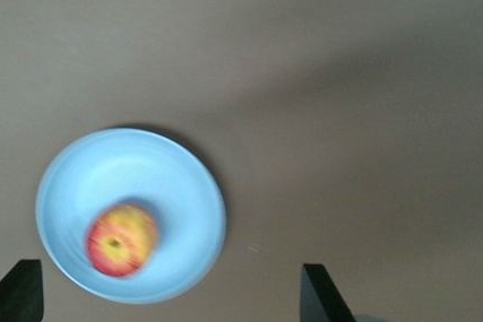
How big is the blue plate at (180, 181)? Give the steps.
Actual size ≈ 20.5 cm
Opposite edges: (64, 149), (196, 282)
Size in pixels = sqrt((196 - 64)^2 + (282 - 149)^2) = 187 px
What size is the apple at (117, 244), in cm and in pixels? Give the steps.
Actual size ≈ 7.5 cm
Opposite edges: (95, 267), (148, 214)
Size in pixels = sqrt((148 - 95)^2 + (267 - 214)^2) = 75 px
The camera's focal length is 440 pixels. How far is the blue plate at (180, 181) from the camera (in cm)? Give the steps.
Distance from the camera = focal length * actual size / size in pixels = 440 * 20.5 / 187 = 48.2 cm
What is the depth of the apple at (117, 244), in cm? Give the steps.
Distance from the camera = focal length * actual size / size in pixels = 440 * 7.5 / 75 = 44.0 cm
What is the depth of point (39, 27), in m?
0.456
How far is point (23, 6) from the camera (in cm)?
45.2
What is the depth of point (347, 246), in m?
0.495
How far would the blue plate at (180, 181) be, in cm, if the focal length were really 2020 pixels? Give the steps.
Distance from the camera = focal length * actual size / size in pixels = 2020 * 20.5 / 187 = 221.4 cm
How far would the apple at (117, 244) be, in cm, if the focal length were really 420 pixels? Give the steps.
Distance from the camera = focal length * actual size / size in pixels = 420 * 7.5 / 75 = 42.0 cm
